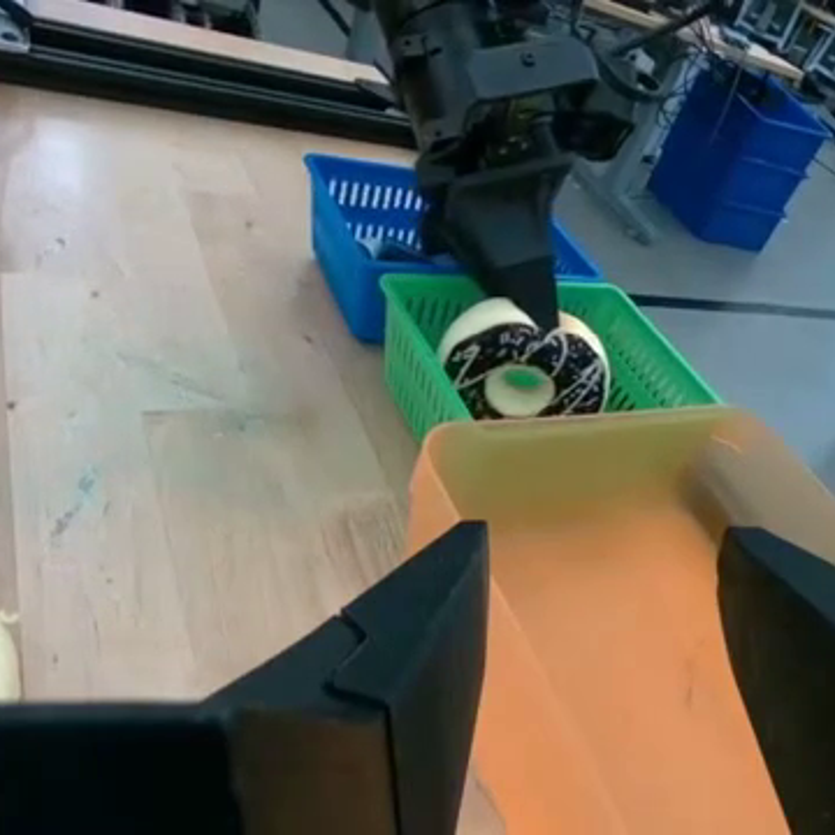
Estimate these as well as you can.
fingers-to-blue basket at (367, 200) vertical offset, tool frame - 21 millimeters up
fingers-to-orange bin at (613, 743) vertical offset, tool frame - 154 millimeters down
the orange bin at (613, 743) lateral offset from the fingertips - 21 millimeters to the right
hand lateral shift for the donut at (527, 372) - 11 millimeters to the left
sideways move to the blue basket at (367, 200) - 109 millimeters to the left
fingertip distance (the green basket at (655, 381)) - 311 millimeters
